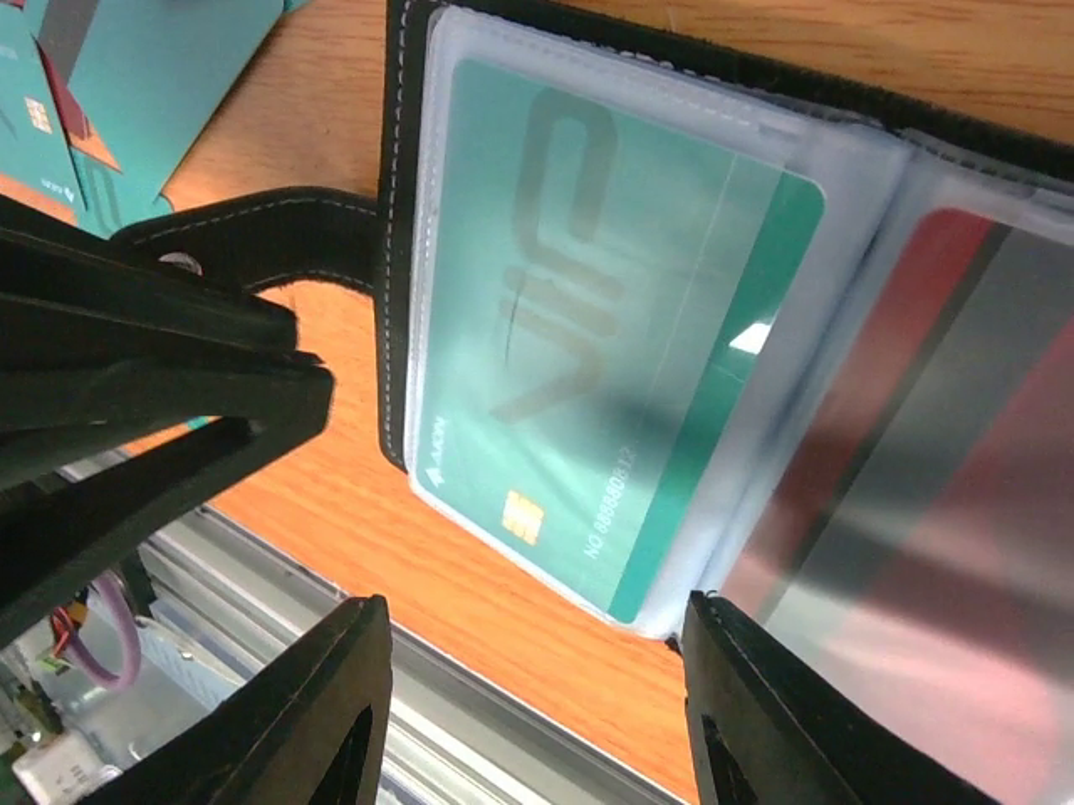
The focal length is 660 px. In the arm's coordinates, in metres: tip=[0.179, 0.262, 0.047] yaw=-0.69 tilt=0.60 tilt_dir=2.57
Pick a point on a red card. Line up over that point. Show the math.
Red card: pixel (957, 386)
Going straight down, the gripper lands at: (621, 533)
Offset right in the picture ≈ 0.039 m
Offset up in the picture ≈ 0.040 m
Picture right, in the arm's axes = (cos(yaw), sin(yaw)) = (cos(-0.69), sin(-0.69)) = (0.771, -0.637)
Picture up, in the arm's axes = (-sin(yaw), cos(yaw)) = (0.637, 0.771)
Move = offset right × picture right + offset up × picture up = 0.039 × (0.771, -0.637) + 0.040 × (0.637, 0.771) = (0.056, 0.006) m
Target = tip + move = (0.179, 0.262) + (0.056, 0.006) = (0.235, 0.268) m
Length of the move = √(0.056² + 0.006²) = 0.056 m
Already lined up (within 0.02 m)? 0.056 ≥ 0.02, so no
